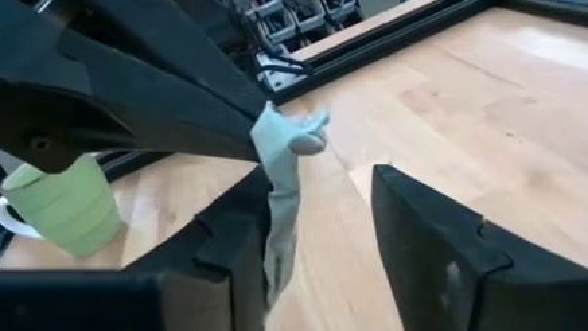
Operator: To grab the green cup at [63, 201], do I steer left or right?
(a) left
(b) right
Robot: (a) left
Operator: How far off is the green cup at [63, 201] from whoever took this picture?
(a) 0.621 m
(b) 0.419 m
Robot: (b) 0.419 m
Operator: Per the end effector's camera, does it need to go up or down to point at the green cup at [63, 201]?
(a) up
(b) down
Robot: (b) down
